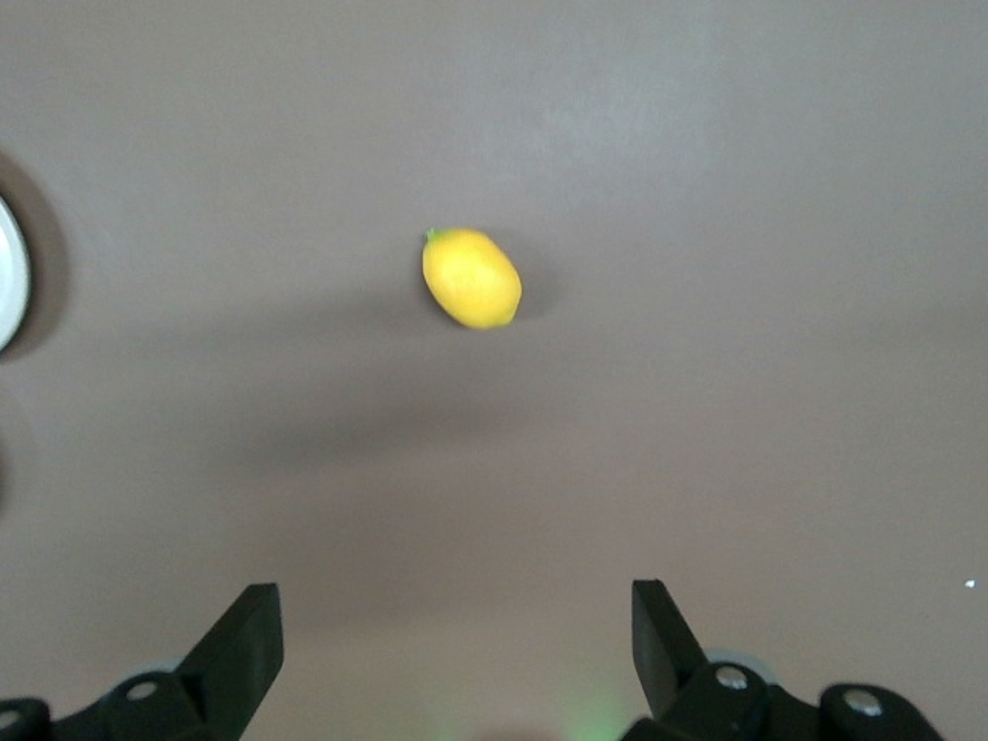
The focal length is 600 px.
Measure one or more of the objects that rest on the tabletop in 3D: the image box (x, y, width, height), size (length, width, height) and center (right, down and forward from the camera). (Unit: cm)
yellow lemon: [423, 228, 99, 101], [7.3, 7.2, 5.3], [-1.6, -7.6, 48.1] cm

